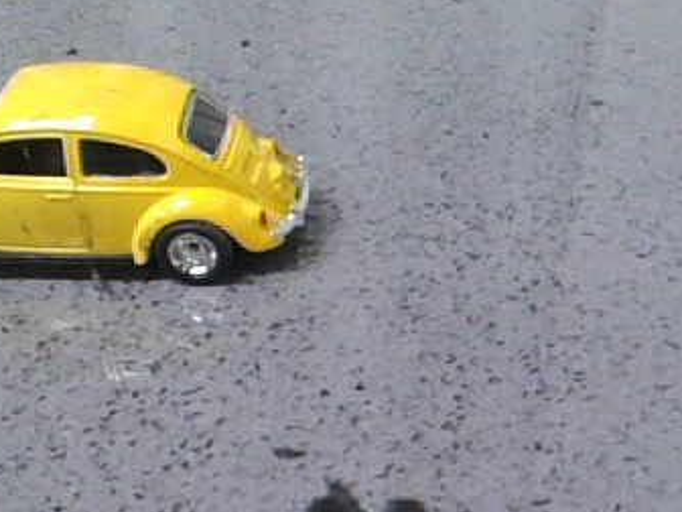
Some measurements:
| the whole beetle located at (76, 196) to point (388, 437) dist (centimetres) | 9.3 |
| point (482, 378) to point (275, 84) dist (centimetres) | 16.0 |
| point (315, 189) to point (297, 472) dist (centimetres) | 10.7 |
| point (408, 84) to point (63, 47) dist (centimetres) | 12.6 |
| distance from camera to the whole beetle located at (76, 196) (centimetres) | 23.0 |
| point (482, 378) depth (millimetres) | 210 |
